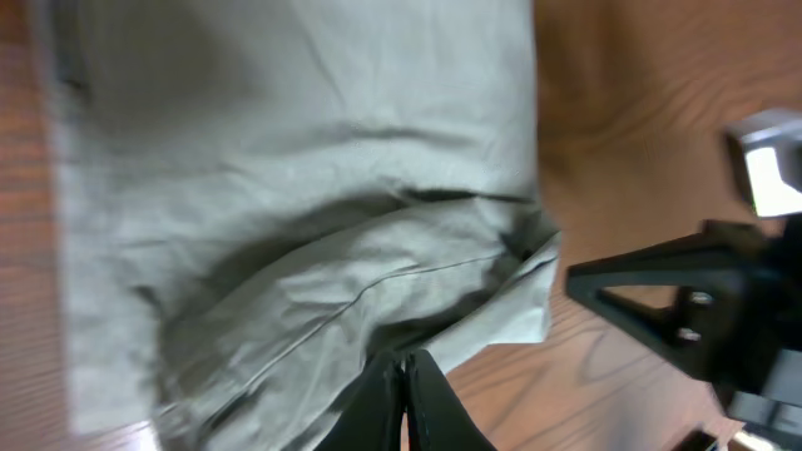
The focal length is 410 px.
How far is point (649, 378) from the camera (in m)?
0.447
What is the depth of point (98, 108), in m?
0.183
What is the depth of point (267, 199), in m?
0.212
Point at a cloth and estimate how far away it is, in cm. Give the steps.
Position in the image: (307, 227)
Opposite edges: (62, 233), (537, 196)
Size in the image = sqrt((537 - 62)**2 + (233 - 196)**2) = 476 px
True size ~ 27.3 cm
Distance from the camera = focal length * true size / size in the image = 410 * 27.3 / 476 = 23.5 cm
